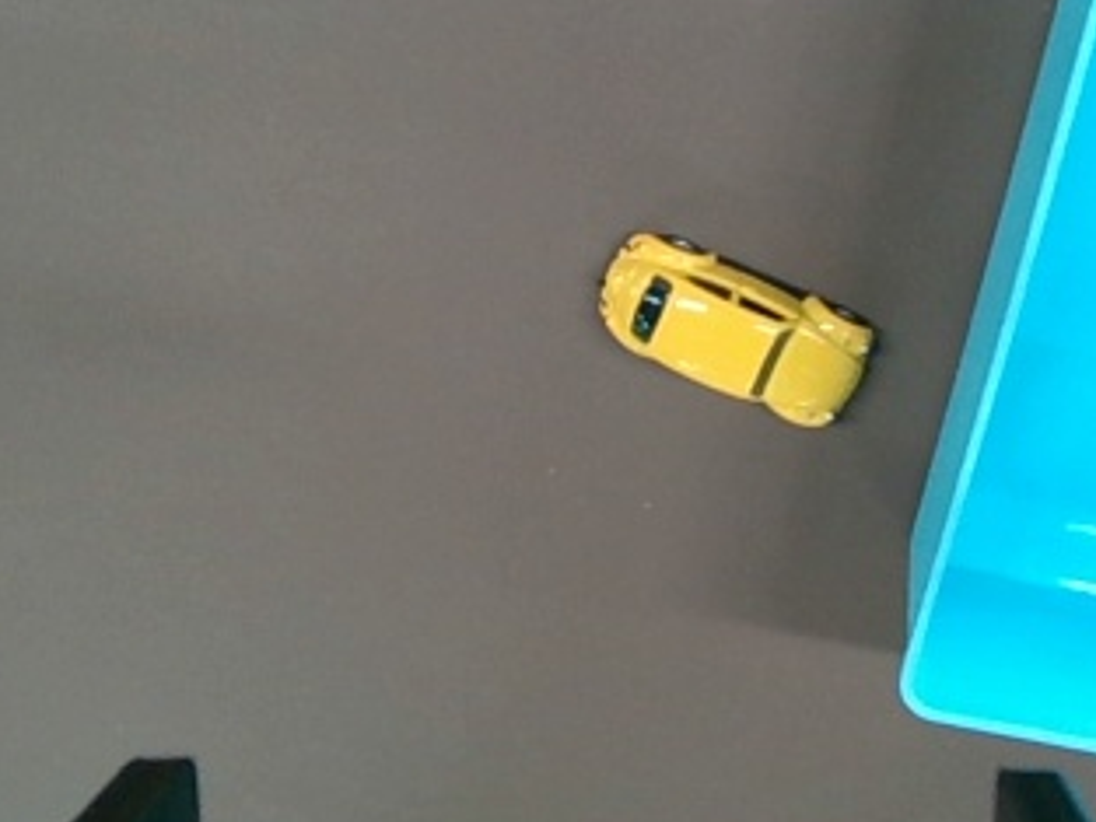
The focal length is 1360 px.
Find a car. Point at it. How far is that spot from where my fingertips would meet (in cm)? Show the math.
Where the fingertips would meet: at (609, 799), depth ≈ 16.4 cm
Car: at (733, 334), depth ≈ 50.8 cm
Ahead = object depth − fingertip depth = 50.8 − 16.4 = 34.4 cm
Right of the fingertips ≈ 2.4 cm
Down from the fingertips ≈ -4.9 cm
Distance = √(ahead² + right² + down²) = √(34.4² + 2.4² + (-4.9)²) = 34.8 cm
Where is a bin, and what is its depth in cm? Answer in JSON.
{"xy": [1024, 250], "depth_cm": 41.9}
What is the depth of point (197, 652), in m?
0.606
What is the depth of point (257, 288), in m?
0.550
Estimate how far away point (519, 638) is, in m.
0.591
